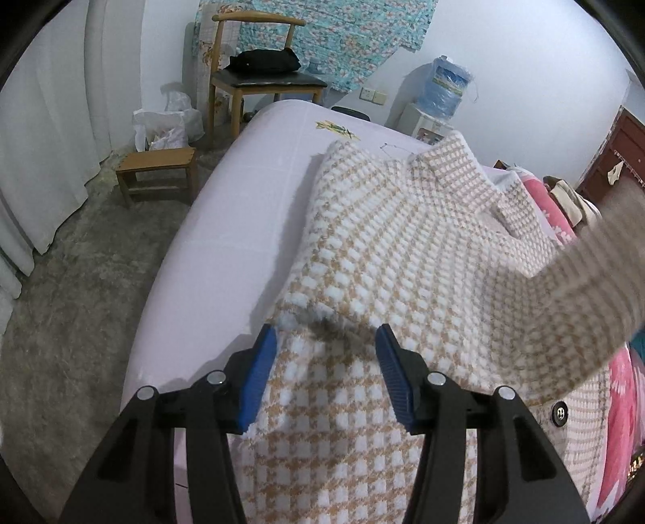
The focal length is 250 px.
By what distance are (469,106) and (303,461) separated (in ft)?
5.754

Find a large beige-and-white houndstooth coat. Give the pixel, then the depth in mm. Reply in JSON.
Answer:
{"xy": [403, 250], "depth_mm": 168}

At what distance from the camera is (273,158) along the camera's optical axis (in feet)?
0.756

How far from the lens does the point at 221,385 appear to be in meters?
0.073

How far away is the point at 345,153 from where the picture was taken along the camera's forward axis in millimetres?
207

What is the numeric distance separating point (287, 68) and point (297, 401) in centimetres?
108.3

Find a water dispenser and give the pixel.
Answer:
(444, 87)

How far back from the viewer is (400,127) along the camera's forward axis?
52.68 inches

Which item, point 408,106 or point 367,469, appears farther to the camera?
point 408,106

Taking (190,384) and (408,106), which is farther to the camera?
(408,106)

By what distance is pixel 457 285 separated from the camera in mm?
168

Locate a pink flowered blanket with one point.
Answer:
(552, 206)

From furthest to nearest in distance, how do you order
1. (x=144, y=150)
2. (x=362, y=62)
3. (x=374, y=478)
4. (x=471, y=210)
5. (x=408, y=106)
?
(x=408, y=106) > (x=362, y=62) > (x=144, y=150) > (x=471, y=210) > (x=374, y=478)

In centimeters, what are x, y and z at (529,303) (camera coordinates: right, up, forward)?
(18.4, -2.8, 16.1)

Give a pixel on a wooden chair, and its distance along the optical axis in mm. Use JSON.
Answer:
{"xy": [262, 77], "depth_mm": 688}

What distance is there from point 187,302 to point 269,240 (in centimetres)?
7.0

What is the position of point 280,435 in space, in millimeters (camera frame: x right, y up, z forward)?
(-19, -76, 95)

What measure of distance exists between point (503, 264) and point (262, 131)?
30.9cm

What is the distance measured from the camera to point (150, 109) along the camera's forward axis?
2.646 feet

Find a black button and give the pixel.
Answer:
[560, 412]

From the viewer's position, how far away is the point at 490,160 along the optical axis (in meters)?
1.360

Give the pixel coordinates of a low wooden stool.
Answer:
(157, 169)

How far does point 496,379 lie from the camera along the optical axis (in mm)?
124
